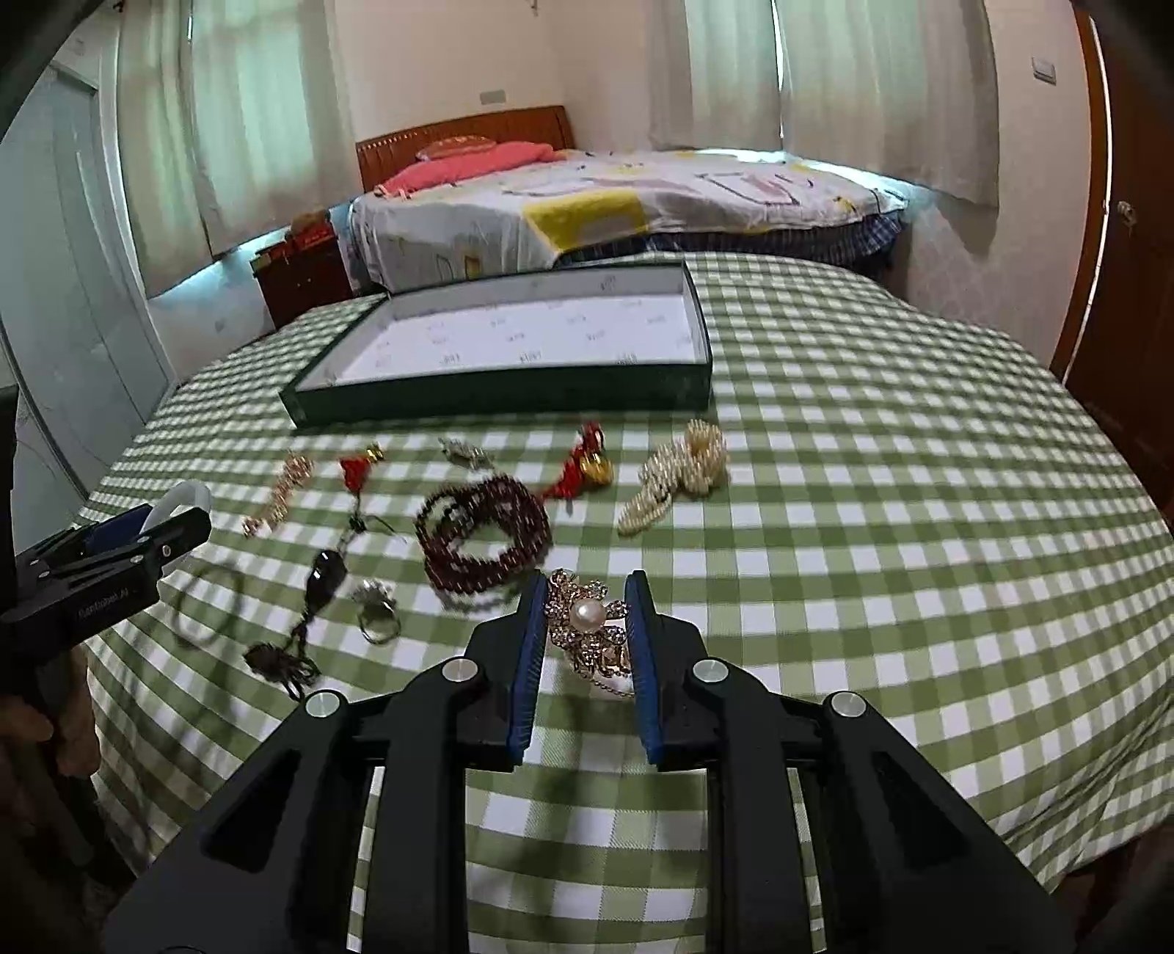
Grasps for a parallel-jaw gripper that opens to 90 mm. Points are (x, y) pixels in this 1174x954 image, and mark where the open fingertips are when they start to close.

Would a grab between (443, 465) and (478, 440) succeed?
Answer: Yes

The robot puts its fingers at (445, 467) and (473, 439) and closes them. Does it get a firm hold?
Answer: Yes

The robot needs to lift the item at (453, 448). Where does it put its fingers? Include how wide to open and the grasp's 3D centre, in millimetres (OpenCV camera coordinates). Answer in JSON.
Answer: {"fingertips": [[446, 470], [475, 438]], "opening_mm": 30, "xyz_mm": [-76, -12, 267]}

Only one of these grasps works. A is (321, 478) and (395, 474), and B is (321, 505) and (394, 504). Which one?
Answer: A

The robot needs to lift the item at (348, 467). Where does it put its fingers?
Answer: [[330, 470], [391, 471]]

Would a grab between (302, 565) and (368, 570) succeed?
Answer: Yes

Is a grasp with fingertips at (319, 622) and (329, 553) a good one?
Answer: No

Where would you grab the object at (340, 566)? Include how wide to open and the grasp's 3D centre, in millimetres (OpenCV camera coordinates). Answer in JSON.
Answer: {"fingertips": [[300, 572], [351, 600]], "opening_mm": 44, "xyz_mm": [-135, 57, 198]}

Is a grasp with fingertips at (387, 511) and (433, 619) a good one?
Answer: No

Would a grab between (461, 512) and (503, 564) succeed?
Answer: No

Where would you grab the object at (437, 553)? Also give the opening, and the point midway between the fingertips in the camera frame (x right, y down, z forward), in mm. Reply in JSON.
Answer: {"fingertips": [[404, 567], [564, 502]], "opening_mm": 85, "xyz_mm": [-50, 30, 213]}

